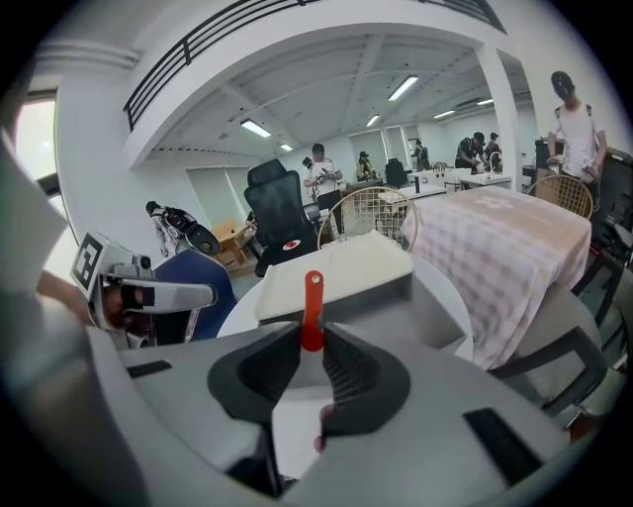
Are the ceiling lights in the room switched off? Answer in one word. No
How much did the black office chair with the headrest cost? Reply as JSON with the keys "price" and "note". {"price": null, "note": "The photo doesn't show what the chair cost, so I can't tell."}
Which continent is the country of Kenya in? Africa
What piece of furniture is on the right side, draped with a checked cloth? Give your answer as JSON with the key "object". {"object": "table"}
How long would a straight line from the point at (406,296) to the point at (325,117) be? ~493.6 cm
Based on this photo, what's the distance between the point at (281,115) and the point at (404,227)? ~376.6 cm
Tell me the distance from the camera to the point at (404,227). ~77.1 cm
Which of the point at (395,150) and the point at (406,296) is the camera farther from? The point at (395,150)
